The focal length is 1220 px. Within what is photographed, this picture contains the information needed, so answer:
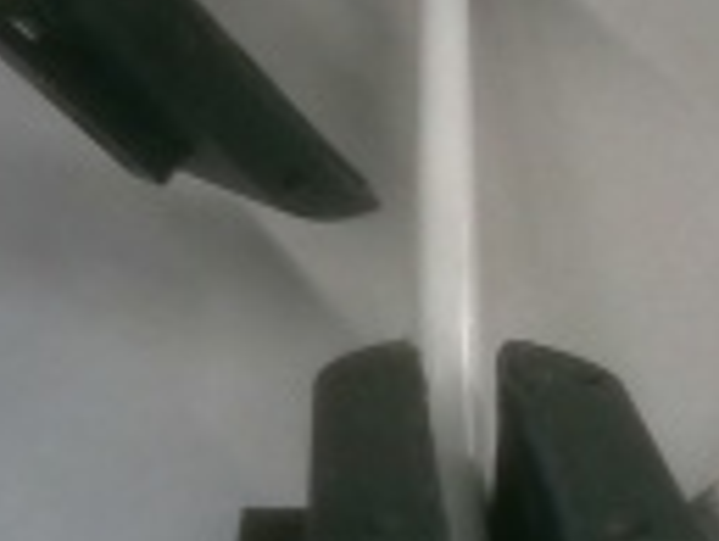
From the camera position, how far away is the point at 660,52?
164 millimetres

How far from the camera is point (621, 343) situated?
0.481 ft

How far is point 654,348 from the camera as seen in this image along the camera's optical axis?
14.6 cm

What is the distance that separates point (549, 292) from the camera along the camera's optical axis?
15.0 centimetres

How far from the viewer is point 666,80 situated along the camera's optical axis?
16.3 centimetres

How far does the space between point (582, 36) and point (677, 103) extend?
0.052 feet

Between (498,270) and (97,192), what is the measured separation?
53 mm

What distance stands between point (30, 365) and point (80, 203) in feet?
0.075

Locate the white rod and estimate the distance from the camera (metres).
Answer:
[443, 142], 0.157 metres

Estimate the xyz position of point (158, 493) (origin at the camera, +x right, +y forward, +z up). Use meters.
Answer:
(-0.023, 0.140, -0.026)

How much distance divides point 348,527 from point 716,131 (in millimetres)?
103

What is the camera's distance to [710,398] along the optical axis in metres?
0.143

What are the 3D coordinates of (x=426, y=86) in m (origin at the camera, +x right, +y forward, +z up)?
(0.009, 0.161, 0.024)

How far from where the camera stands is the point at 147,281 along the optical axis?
152 millimetres

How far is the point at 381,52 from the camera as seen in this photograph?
16.6 centimetres
